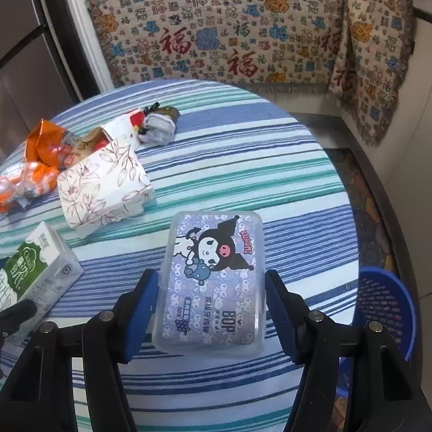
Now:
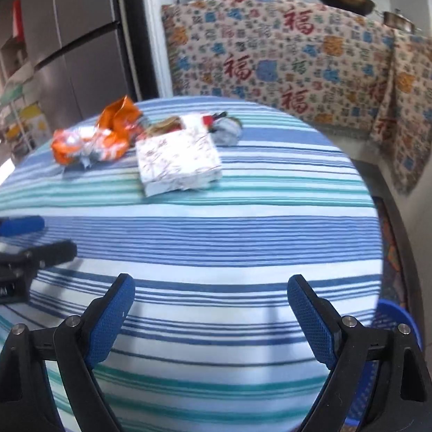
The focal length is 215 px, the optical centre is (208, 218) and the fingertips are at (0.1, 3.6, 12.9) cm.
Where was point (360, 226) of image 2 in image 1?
[330, 222]
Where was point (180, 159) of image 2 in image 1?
[103, 190]
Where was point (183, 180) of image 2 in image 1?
[112, 213]
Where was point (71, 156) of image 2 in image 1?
[6, 203]
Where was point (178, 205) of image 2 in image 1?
[115, 239]
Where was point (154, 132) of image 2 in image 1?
[82, 149]
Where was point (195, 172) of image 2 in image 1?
[122, 202]
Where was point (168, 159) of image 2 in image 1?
[90, 193]
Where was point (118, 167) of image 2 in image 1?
[55, 199]
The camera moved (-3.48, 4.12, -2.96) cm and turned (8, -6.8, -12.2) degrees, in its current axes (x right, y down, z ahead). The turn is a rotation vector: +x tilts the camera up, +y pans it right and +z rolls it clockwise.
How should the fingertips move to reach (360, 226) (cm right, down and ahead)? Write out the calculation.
In image 1: (330, 222)
Lens distortion: large, but it has little effect on this depth
With the camera's turn undone = (330, 222) rotated by (-8, 6.8, 12.2) degrees = (362, 285)
Shift in y = 285 - 226 = 59 px
Pixels from centre = 285 - 218 = 67 px
Depth = (focal length * move down - pixels from centre * move ahead) / shift = (215 * 4.12 - 67 * (-2.96)) / 59 = (885.8 - (-198.32)) / 59 = 1084.12 / 59 = 18.4 cm
Right of the camera: about 15.9 cm
Down from the camera: about 0.9 cm
Offset = (right, down, depth) - fingertips = (15.9, 0.9, 18.4) - (0.1, 3.6, 12.9) = (15.8, -2.7, 5.5) cm
Between the fingers? no
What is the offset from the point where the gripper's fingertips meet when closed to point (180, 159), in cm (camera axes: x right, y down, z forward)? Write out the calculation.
In image 1: (103, 190)
Lens distortion: large, but it has little effect on this depth
With the camera's turn undone = (103, 190) rotated by (-8, 6.8, 12.2) degrees = (139, 203)
Shift in y = 203 - 159 = 44 px
Pixels from centre = 203 - 218 = -15 px
Depth = (focal length * move down - pixels from centre * move ahead) / shift = (215 * 4.12 - (-15) * (-2.96)) / 44 = (885.8 - 44.4) / 44 = 841.4 / 44 = 19.1 cm
Right of the camera: about -2.6 cm
Down from the camera: about -5.4 cm
Offset = (right, down, depth) - fingertips = (-2.6, -5.4, 19.1) - (0.1, 3.6, 12.9) = (-2.7, -9.0, 6.2) cm
Between the fingers? no
